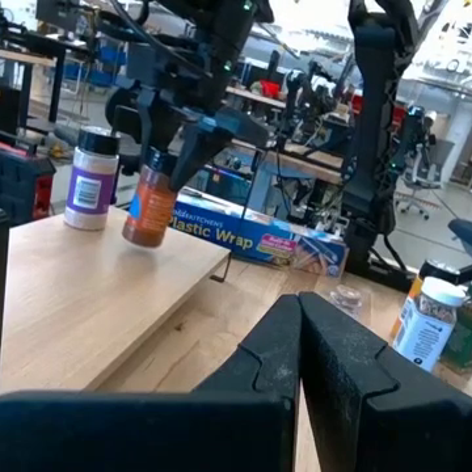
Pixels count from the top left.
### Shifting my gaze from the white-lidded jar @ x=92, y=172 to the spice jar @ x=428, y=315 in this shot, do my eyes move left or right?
right

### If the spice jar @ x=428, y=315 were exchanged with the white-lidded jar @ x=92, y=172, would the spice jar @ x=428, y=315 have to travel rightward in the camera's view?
no

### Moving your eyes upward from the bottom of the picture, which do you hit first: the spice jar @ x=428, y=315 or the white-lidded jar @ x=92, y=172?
the spice jar

